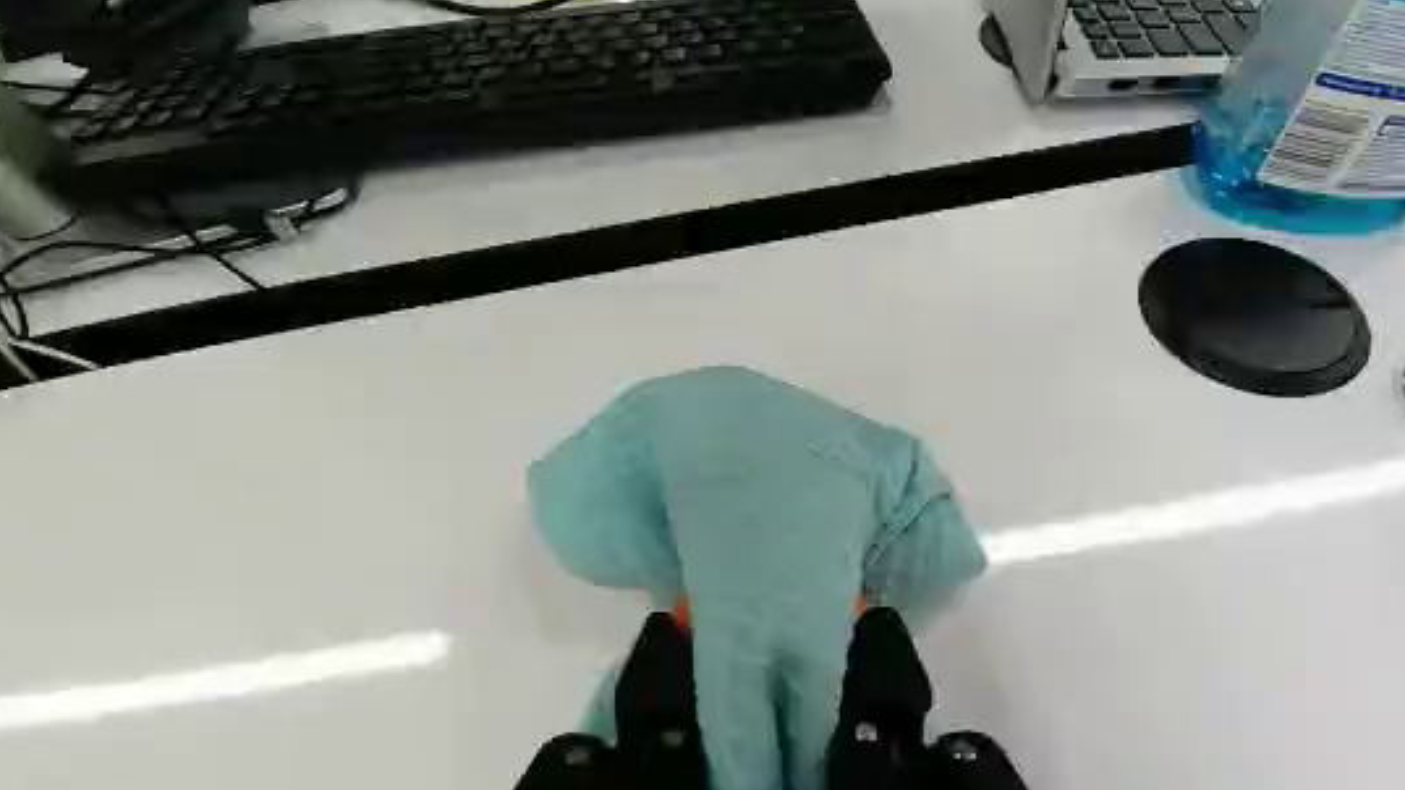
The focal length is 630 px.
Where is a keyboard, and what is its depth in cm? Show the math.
Location: (621, 69)
Edge pixels: (72, 137), (874, 38)
Size in pixels = √((874 − 72)² + (137 − 38)²) = 808 px
True size ≈ 42.3 cm
Distance = focal length × true size ÷ size in pixels = 630 × 42.3 ÷ 808 = 33.0 cm
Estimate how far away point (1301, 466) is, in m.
0.223
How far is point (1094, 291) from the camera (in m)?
0.271
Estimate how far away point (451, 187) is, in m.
0.324
